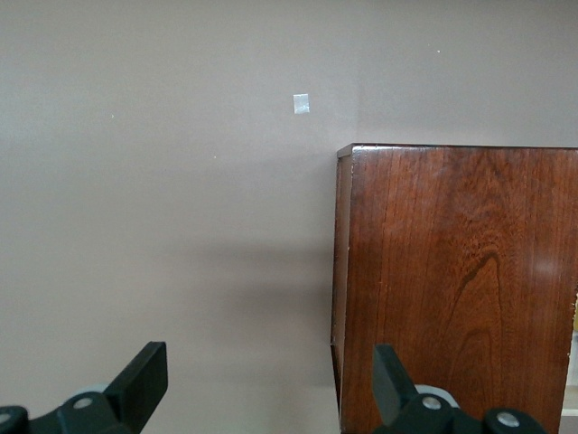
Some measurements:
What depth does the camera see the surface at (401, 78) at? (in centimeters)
55.5 centimeters.
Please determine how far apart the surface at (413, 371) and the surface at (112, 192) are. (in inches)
21.2 inches.
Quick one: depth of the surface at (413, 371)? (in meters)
0.402 meters.
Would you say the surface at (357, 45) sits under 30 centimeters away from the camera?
No.
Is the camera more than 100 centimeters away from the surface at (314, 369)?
No.
